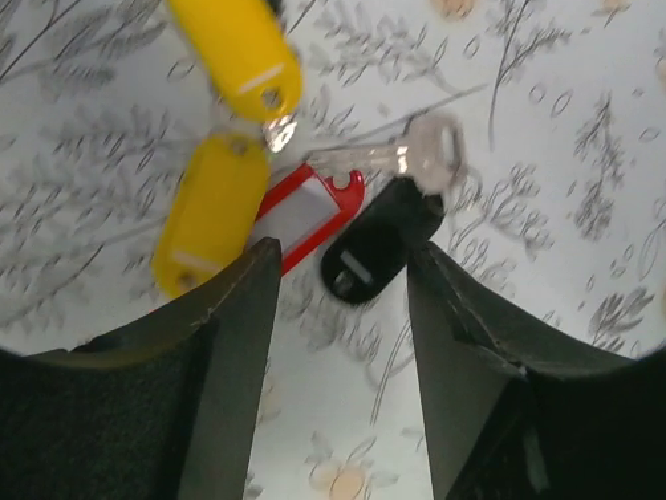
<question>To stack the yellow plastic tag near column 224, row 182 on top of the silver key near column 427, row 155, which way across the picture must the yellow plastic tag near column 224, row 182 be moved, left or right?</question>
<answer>right</answer>
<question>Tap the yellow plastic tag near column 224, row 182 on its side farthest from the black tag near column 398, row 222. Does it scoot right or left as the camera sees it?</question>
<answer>right</answer>
